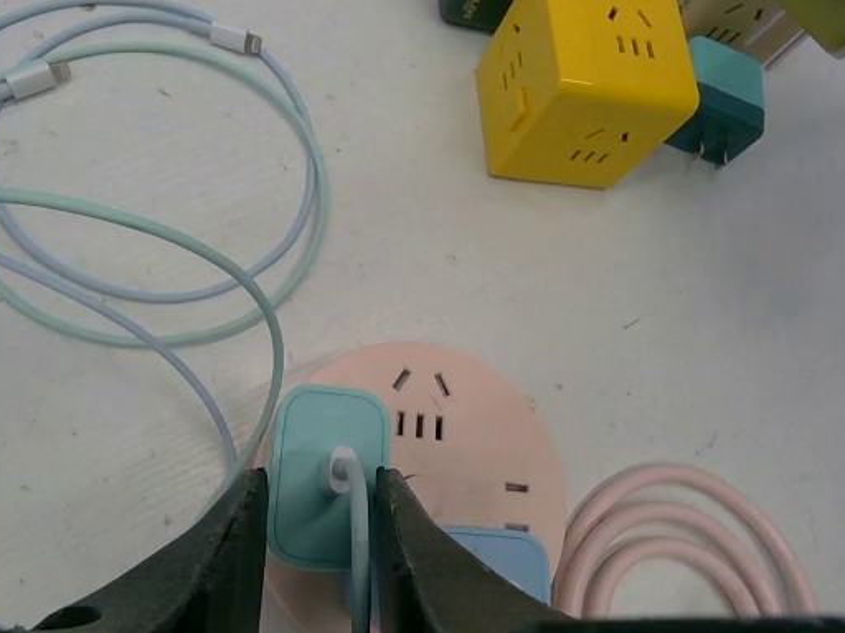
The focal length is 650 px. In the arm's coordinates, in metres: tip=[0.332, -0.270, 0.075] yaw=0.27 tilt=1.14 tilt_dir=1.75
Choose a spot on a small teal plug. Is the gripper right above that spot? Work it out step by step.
Small teal plug: pixel (725, 122)
Going straight down, the gripper lands at: (324, 480)
Offset right in the picture ≈ 0.189 m
Offset up in the picture ≈ 0.173 m
Picture right, in the arm's axes = (cos(yaw), sin(yaw)) = (cos(0.27), sin(0.27)) = (0.964, 0.267)
Picture up, in the arm's axes = (-sin(yaw), cos(yaw)) = (-0.267, 0.964)
Move = offset right * picture right + offset up * picture up = 0.189 * (0.964, 0.267) + 0.173 * (-0.267, 0.964) = (0.136, 0.217) m
Goal = tip + move = (0.332, -0.270) + (0.136, 0.217) = (0.468, -0.053) m
Length of the move = sqrt(0.136^2 + 0.217^2) = 0.256 m
Lined up (within 0.02 m)? 0.256 >= 0.02, so no
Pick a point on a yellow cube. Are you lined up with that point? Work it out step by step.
Yellow cube: pixel (586, 76)
Going straight down, the gripper lands at: (324, 480)
Offset right in the picture ≈ 0.092 m
Offset up in the picture ≈ 0.145 m
Picture right, in the arm's axes = (cos(yaw), sin(yaw)) = (cos(0.27), sin(0.27)) = (0.964, 0.267)
Picture up, in the arm's axes = (-sin(yaw), cos(yaw)) = (-0.267, 0.964)
Move = offset right * picture right + offset up * picture up = 0.092 * (0.964, 0.267) + 0.145 * (-0.267, 0.964) = (0.050, 0.164) m
Goal = tip + move = (0.332, -0.270) + (0.050, 0.164) = (0.382, -0.106) m
Length of the move = sqrt(0.050^2 + 0.164^2) = 0.171 m
Lined up (within 0.02 m)? 0.171 >= 0.02, so no
